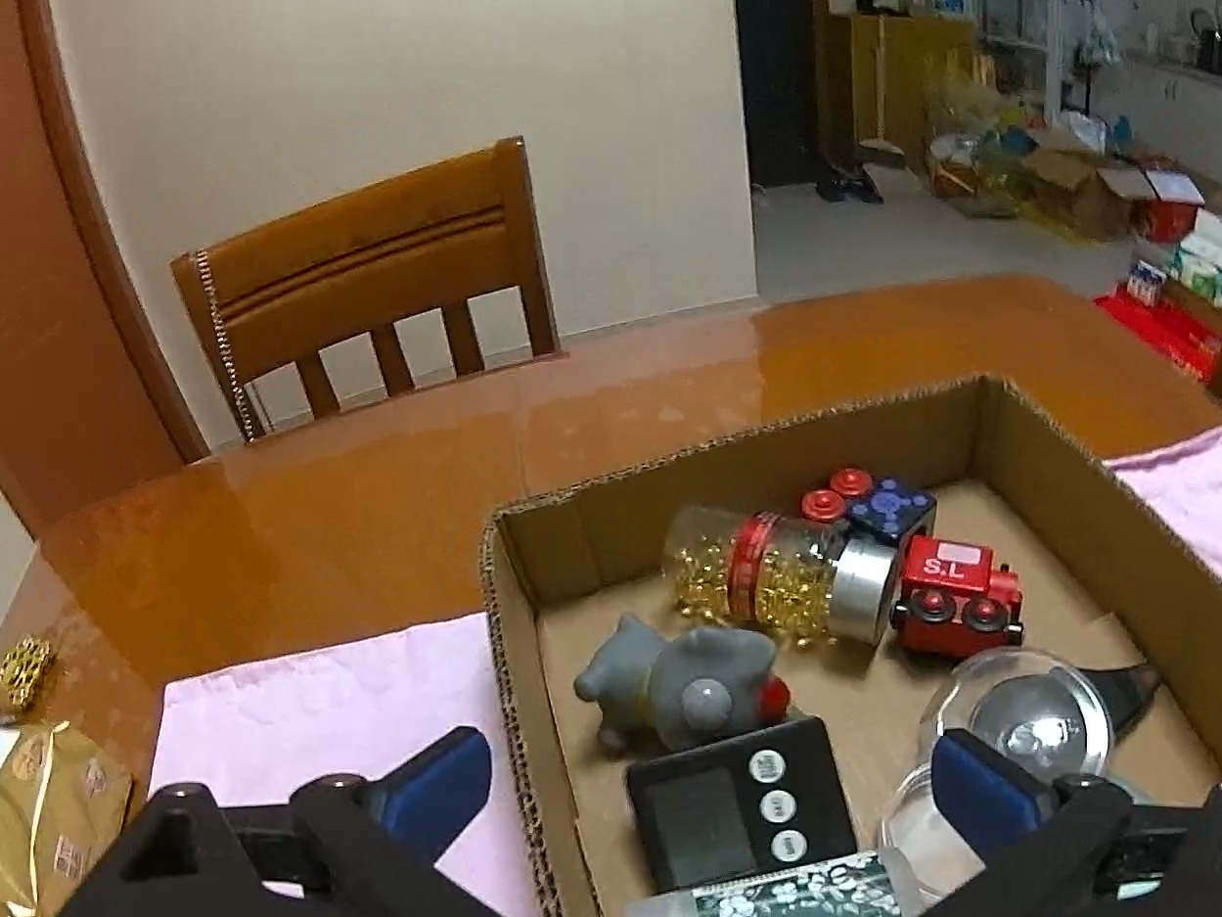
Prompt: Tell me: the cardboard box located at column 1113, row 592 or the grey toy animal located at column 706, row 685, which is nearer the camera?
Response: the grey toy animal

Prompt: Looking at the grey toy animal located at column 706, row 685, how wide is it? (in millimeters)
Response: 38 mm

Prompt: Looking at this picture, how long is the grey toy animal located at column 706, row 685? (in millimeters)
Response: 74 mm

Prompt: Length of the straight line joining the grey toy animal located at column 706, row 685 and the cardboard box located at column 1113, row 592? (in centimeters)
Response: 18.5 cm

